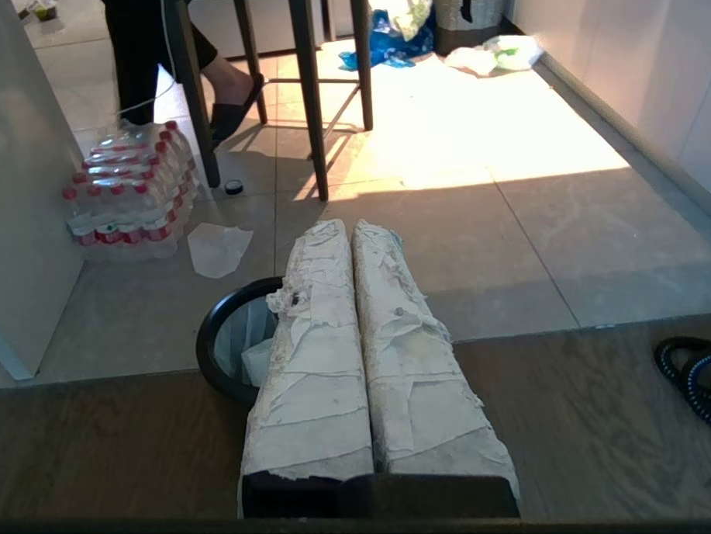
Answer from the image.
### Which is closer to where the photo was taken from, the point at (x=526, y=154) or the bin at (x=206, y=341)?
the bin at (x=206, y=341)

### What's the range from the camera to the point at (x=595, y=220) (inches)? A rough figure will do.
50 inches

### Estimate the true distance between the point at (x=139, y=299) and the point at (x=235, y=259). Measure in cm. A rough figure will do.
25 centimeters

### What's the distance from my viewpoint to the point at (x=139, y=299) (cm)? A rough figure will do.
114 centimeters

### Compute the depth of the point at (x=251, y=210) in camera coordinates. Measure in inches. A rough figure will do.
55 inches

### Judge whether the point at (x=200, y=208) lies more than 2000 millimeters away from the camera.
no

